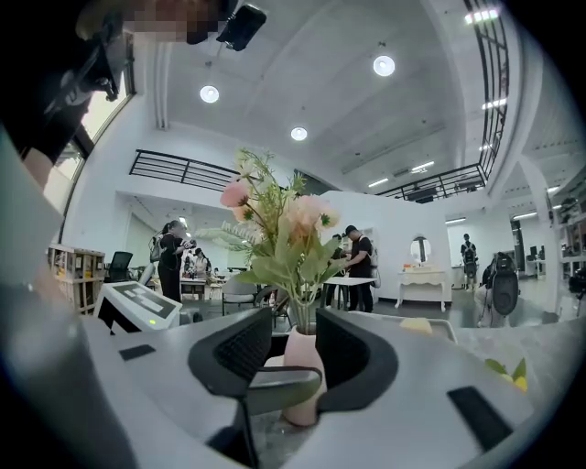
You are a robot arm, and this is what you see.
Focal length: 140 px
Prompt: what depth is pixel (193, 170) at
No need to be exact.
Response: 10 ft.

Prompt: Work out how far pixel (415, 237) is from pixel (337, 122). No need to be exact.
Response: 14 ft.

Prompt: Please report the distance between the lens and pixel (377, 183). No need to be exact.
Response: 21 ft.

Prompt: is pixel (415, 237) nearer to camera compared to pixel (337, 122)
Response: Yes.

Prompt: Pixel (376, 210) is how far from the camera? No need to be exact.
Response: 10 ft.

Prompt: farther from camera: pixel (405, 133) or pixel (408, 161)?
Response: Pixel (408, 161).

